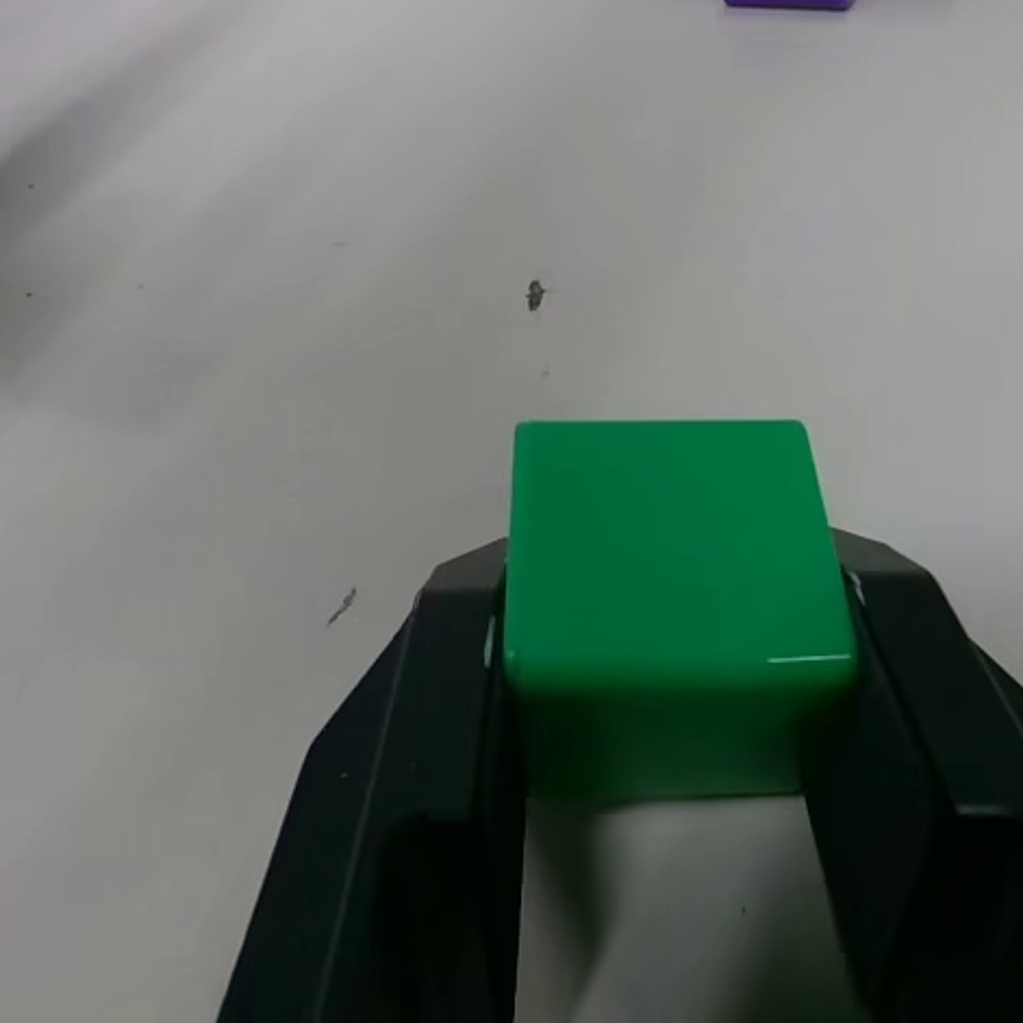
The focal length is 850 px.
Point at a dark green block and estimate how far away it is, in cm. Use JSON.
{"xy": [667, 561], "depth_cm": 7.3}
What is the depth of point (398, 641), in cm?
7.0
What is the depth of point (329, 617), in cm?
10.9
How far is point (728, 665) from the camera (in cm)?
6.7
